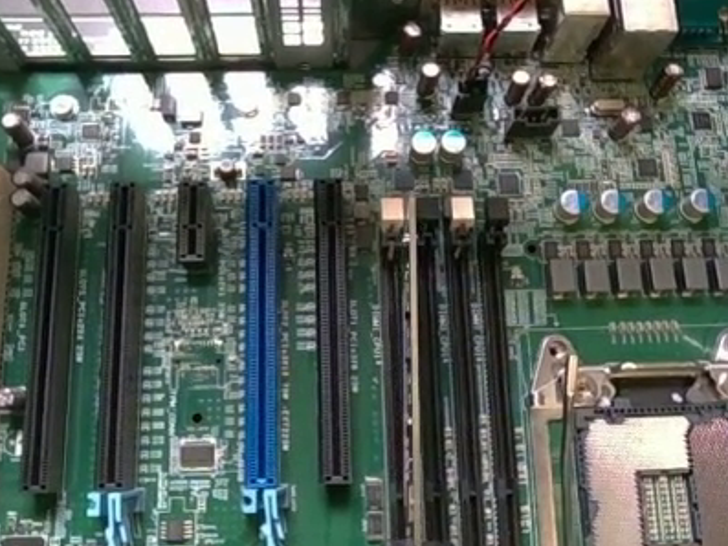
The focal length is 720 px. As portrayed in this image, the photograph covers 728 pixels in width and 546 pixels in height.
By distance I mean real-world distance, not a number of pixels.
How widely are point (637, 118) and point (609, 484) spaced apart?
11.3 cm

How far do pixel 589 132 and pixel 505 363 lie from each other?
83mm

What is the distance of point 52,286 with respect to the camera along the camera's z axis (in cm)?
21.2

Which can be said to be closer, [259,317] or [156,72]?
[259,317]

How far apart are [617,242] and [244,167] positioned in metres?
0.119

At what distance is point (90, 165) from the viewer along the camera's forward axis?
0.746 feet

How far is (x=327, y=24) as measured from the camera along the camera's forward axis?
0.715ft

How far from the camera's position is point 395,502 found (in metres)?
0.204

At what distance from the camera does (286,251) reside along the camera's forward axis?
0.731ft

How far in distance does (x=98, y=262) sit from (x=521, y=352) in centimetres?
13.1

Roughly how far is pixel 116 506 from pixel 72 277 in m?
0.070

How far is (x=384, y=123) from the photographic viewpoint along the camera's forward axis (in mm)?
236

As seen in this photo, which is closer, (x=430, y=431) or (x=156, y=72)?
(x=430, y=431)

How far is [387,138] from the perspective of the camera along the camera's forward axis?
0.234m

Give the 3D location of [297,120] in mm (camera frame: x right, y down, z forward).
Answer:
(-21, -49, 235)

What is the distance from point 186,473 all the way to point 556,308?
120 mm

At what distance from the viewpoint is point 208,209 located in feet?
0.722

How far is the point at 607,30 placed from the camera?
22.5 cm

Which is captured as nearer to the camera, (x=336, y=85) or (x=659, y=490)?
(x=659, y=490)

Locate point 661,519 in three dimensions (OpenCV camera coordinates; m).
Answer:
(0.085, 0.071, 0.205)

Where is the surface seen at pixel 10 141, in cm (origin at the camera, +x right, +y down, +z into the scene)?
(-11.2, -4.1, 22.8)
